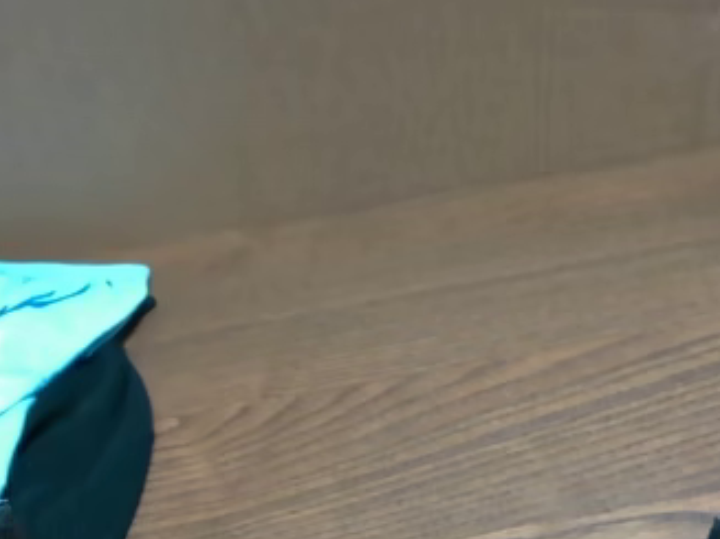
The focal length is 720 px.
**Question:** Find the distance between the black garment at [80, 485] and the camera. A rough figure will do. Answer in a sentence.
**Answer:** It's roughly 35 centimeters from the lens.

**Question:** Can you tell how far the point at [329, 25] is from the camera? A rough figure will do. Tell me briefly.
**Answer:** About 54 centimeters.

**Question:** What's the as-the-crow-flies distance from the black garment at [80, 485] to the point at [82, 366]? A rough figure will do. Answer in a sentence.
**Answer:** My estimate is 10 centimeters.

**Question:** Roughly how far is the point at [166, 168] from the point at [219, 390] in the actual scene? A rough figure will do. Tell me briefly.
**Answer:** About 24 centimeters, straight-line.

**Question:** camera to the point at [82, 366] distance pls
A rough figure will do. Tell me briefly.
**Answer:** Close to 44 centimeters.

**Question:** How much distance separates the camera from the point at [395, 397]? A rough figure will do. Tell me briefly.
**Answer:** Close to 39 centimeters.

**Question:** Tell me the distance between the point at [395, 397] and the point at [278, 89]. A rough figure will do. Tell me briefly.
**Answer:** Looks like 28 centimeters.

